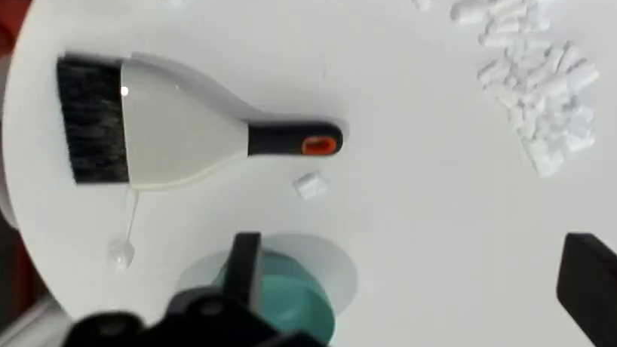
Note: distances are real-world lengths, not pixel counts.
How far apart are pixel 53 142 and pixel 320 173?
0.690 feet

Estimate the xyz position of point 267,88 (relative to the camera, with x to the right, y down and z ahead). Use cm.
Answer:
(-3.1, -6.4, 42.0)

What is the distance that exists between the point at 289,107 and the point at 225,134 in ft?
0.176

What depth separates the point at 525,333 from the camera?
0.565m

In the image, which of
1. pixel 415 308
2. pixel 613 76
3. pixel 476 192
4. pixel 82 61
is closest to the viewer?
pixel 82 61

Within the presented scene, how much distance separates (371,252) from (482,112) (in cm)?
15.8

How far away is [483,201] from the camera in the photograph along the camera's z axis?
18.91 inches

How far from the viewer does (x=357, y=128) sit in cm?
44.0

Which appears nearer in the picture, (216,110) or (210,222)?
(216,110)

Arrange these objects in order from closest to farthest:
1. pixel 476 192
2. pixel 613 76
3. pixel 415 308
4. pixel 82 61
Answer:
1. pixel 82 61
2. pixel 613 76
3. pixel 476 192
4. pixel 415 308

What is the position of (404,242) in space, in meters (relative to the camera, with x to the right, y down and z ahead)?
(0.087, 0.063, 0.498)

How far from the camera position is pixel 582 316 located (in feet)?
0.480

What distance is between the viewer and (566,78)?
42.5 centimetres

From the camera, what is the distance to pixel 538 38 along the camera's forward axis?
16.13 inches

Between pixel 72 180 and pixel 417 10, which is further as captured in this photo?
pixel 72 180

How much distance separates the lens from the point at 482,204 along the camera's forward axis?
0.482 m

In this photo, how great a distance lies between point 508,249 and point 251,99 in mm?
272

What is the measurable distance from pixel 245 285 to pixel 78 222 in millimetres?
386

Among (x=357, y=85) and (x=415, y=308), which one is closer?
(x=357, y=85)

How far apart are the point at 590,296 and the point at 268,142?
11.68 inches

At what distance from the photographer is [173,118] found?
40.5 centimetres

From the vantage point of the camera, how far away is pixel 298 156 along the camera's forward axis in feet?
1.477

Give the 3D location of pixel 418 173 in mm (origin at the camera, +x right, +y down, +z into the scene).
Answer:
(92, 1, 463)
